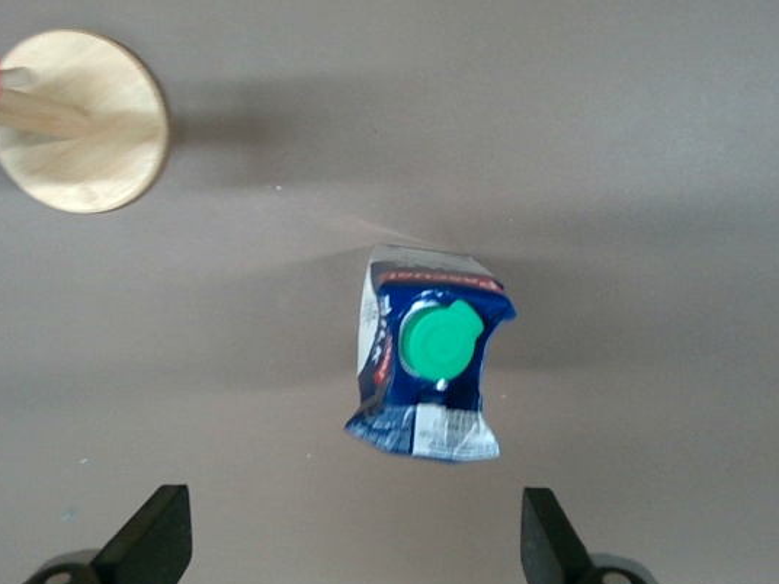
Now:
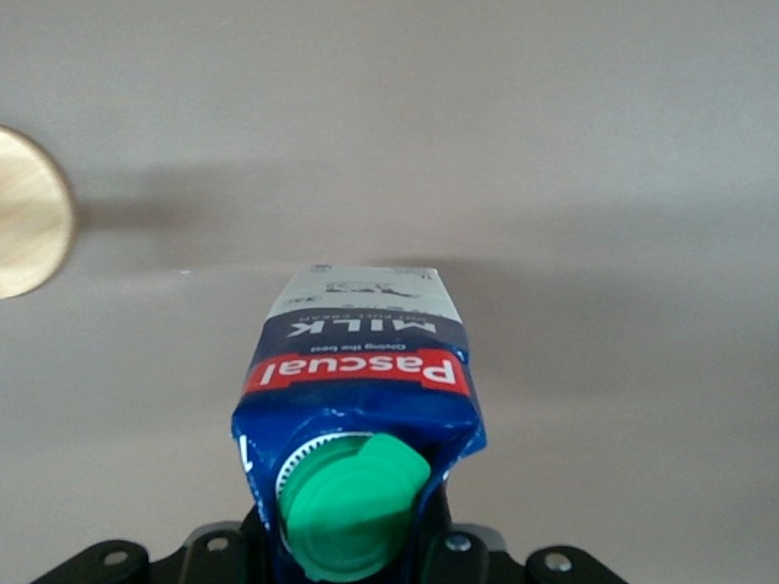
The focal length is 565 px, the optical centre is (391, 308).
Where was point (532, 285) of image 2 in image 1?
[624, 207]
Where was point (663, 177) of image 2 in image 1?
[764, 97]
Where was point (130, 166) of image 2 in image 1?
[225, 78]
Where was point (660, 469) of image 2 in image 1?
[744, 400]
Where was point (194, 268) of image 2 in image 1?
[286, 183]
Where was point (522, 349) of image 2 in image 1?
[611, 273]
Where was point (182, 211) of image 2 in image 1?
[276, 125]
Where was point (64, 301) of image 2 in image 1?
[156, 216]
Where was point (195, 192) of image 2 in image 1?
[290, 106]
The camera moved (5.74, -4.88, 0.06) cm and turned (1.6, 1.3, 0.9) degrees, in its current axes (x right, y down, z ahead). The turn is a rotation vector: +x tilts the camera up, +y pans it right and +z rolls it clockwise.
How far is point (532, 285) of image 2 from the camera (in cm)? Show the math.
In image 1: (624, 207)
Lens distortion: small
Without the rotation = (624, 207) rotated by (-1.6, -1.3, -0.9) degrees = (607, 221)
Shift in x = 607 - 532 = 75 px
Pixels from centre = 607 - 391 = 216 px
Depth = (focal length * move right - pixels from centre * move ahead) / shift = (565 * 5.74 - 216 * 0.06) / 75 = (3243.1 - 12.96) / 75 = 3230.14 / 75 = 43.1 cm
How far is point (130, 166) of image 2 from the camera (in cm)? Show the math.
In image 1: (225, 78)
Lens distortion: small
Without the rotation = (225, 78) rotated by (-1.6, -1.3, -0.9) degrees = (209, 97)
Shift in x = 209 - 130 = 79 px
Pixels from centre = 209 - 391 = -182 px
Depth = (focal length * move right - pixels from centre * move ahead) / shift = (565 * 5.74 - (-182) * 0.06) / 79 = (3243.1 - (-10.92)) / 79 = 3254.02 / 79 = 41.2 cm
